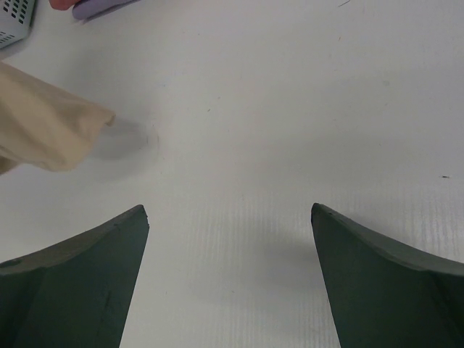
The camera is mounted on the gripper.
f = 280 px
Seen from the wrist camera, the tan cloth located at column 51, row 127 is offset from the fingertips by 0.152m to the left.
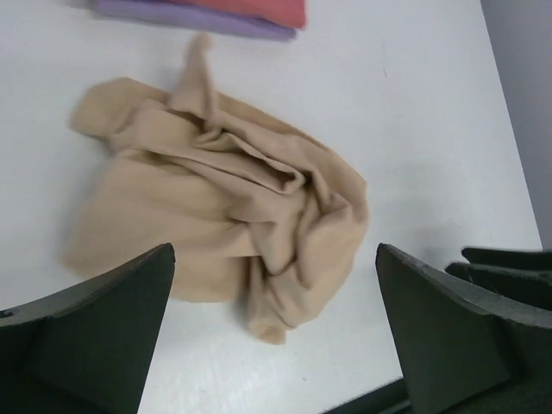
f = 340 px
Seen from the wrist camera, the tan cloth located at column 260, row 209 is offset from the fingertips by 0.012m to the left.
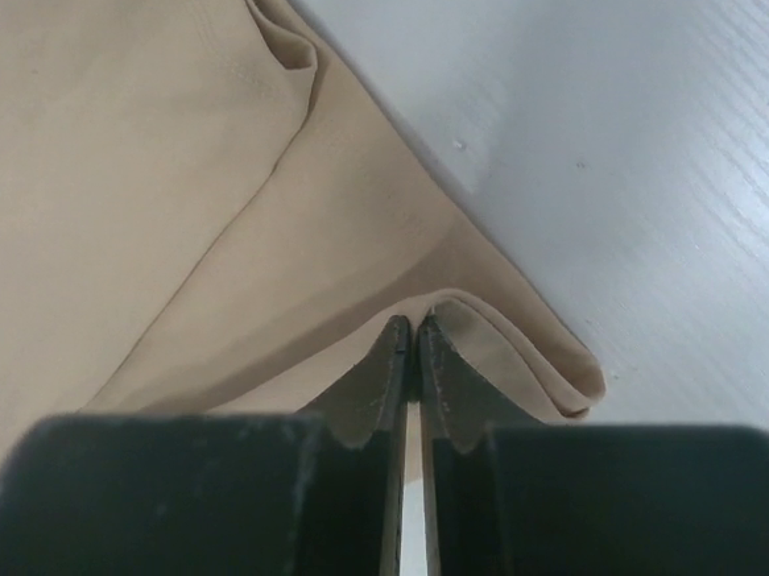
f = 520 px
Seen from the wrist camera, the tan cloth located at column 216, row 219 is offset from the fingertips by 0.077m to the left.
